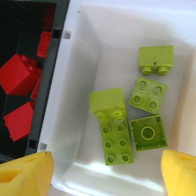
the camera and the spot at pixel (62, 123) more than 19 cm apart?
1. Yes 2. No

2

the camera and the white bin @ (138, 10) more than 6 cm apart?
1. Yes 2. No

1

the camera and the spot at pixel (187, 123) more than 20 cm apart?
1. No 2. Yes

1

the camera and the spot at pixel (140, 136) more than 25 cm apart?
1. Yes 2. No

2

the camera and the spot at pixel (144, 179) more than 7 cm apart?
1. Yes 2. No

1

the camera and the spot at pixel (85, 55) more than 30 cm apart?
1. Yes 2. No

2

